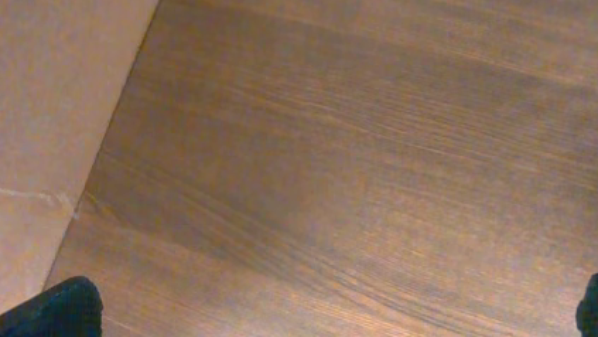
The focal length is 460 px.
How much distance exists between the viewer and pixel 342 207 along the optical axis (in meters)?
0.477

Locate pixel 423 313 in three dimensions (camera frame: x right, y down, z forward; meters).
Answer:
(0.120, 0.139, 0.438)

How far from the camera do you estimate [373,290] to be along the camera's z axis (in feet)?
1.491

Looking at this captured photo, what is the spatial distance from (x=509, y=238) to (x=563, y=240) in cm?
5.0

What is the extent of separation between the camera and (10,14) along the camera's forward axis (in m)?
0.419

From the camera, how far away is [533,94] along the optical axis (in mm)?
442

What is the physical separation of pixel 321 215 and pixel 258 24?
0.237 metres

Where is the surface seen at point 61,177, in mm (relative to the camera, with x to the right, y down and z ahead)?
(-254, 9, 532)

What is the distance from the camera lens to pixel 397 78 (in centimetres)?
48.4

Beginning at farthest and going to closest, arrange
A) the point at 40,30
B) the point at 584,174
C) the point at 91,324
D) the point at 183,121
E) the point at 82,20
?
the point at 183,121 → the point at 82,20 → the point at 40,30 → the point at 584,174 → the point at 91,324

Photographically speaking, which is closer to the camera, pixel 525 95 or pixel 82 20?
pixel 525 95

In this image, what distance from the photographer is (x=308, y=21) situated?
524 mm

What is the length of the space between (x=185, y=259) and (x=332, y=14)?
315mm

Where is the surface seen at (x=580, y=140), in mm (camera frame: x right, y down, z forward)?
(279, -27, 422)

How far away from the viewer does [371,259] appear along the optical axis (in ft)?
1.510

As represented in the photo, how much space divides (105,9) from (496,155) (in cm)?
44.2

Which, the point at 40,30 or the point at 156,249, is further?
the point at 156,249

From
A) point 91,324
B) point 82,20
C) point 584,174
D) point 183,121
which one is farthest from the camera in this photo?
point 183,121

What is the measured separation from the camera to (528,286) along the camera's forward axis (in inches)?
16.35

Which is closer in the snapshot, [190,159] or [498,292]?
[498,292]

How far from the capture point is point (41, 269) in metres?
0.546

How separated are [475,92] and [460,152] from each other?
6.6 centimetres

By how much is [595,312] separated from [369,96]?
416mm
